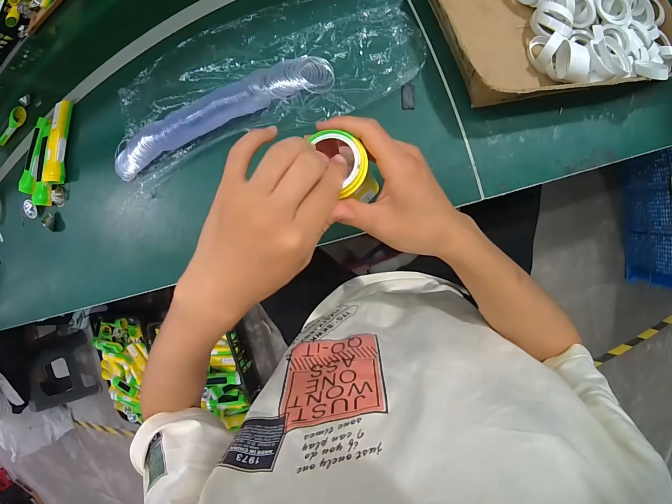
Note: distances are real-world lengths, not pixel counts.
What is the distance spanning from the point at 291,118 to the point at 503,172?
0.891 ft

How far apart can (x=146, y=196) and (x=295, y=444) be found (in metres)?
0.41

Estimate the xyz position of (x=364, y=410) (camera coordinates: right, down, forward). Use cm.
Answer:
(2.2, 13.1, 25.2)

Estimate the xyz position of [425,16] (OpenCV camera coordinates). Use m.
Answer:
(0.119, -0.311, 0.350)

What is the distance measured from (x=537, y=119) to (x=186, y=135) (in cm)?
46.3

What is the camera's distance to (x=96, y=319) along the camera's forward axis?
1.34 meters

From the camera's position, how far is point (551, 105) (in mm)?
335

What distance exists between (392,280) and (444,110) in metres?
0.29

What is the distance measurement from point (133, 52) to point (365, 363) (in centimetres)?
61.7

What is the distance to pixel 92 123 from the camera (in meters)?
0.46

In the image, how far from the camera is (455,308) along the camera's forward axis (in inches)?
15.19

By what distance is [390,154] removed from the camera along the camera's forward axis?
229mm

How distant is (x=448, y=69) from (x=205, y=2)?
0.41 meters

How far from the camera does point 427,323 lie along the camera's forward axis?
34.9cm

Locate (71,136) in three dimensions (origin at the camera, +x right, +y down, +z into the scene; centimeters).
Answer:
(-53.2, -22.0, 48.0)

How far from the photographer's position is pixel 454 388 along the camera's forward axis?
243 millimetres

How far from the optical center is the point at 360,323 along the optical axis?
412 millimetres

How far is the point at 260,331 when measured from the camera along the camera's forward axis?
4.023 feet
